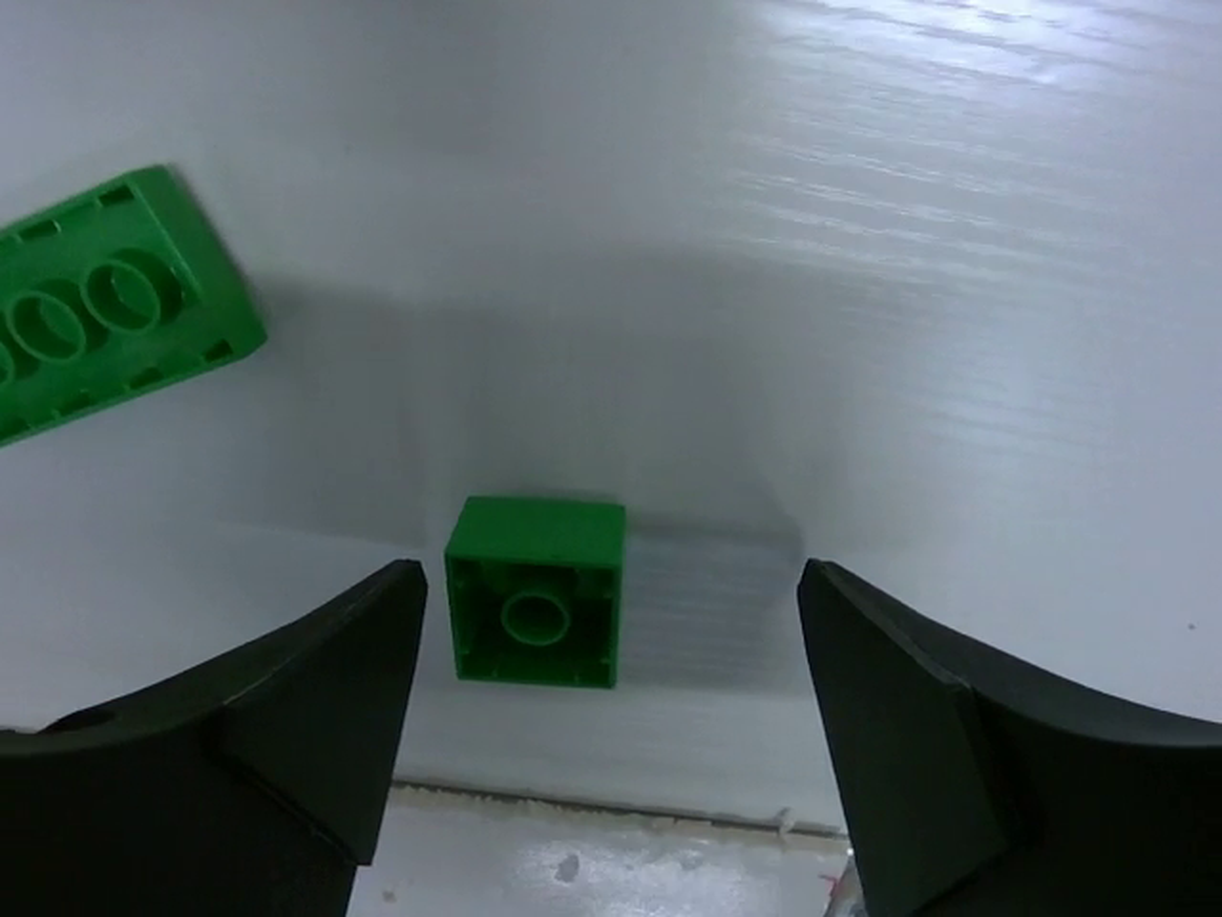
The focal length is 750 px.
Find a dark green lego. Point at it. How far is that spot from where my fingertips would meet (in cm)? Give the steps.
Where the fingertips would meet: at (610, 577), depth ≈ 14.9 cm
Dark green lego: at (531, 564), depth ≈ 14.1 cm
Forward = object depth − fingertip depth = 14.1 − 14.9 = -0.8 cm
Right of the fingertips ≈ -1.5 cm
Down from the fingertips ≈ -0.3 cm
Distance = √(forward² + right² + down²) = √((-0.8)² + (-1.5)² + (-0.3)²) = 1.7 cm
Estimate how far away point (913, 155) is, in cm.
11.5
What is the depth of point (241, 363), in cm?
13.8
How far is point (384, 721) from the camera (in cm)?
12.1
